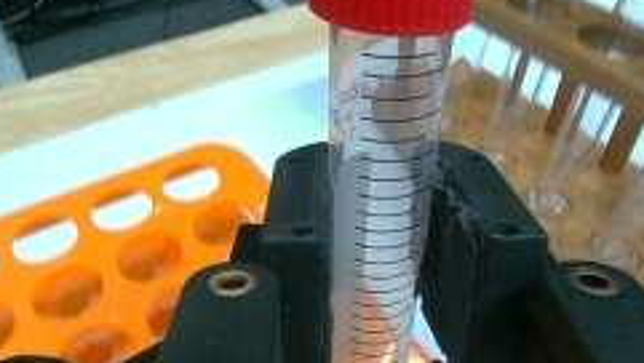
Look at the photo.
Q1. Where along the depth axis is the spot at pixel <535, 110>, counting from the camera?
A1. 26.9 cm

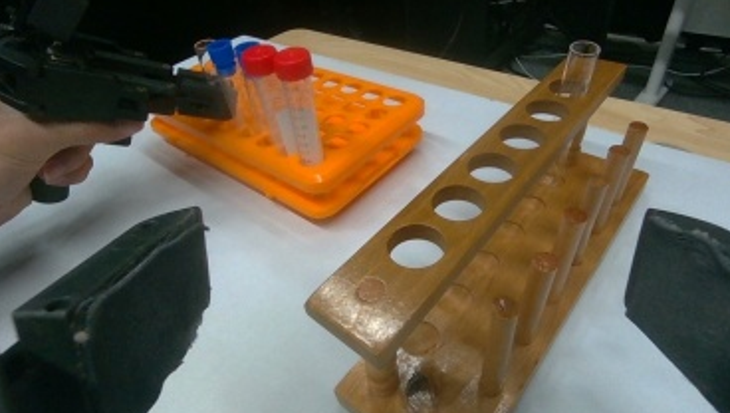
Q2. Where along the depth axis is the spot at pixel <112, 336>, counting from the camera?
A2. 6.1 cm

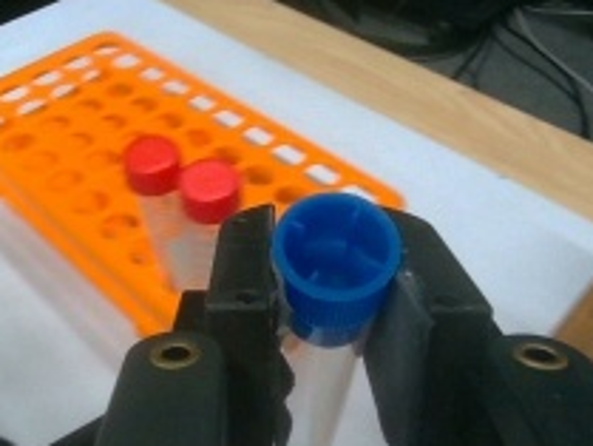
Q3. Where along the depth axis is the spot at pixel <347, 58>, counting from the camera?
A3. 50.9 cm

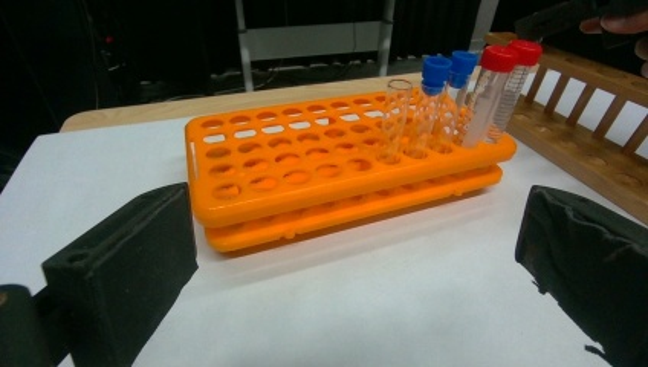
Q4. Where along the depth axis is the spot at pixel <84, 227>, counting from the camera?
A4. 24.3 cm

